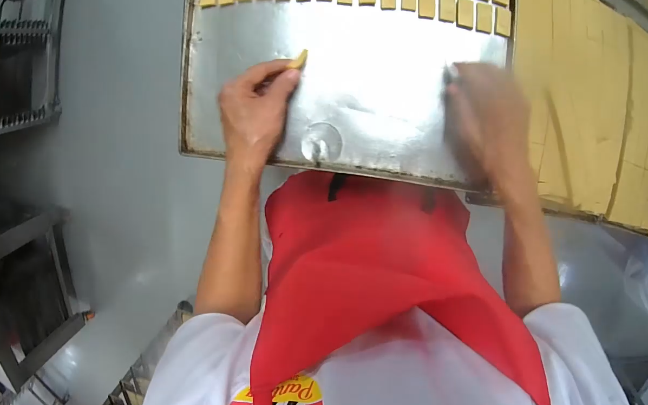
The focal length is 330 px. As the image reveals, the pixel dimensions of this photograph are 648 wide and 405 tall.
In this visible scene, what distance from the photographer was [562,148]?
1.412ft

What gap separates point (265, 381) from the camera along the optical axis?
0.672ft

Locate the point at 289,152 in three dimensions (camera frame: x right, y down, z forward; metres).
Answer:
(-0.046, -0.069, 0.452)

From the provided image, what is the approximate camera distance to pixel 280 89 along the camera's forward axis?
1.183ft

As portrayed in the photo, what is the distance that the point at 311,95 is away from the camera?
0.433 metres

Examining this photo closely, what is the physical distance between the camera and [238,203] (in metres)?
0.358

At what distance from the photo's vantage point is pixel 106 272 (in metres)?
2.003

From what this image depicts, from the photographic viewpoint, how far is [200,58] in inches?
16.14

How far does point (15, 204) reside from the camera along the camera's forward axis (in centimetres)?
150.2

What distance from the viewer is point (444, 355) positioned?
208 millimetres
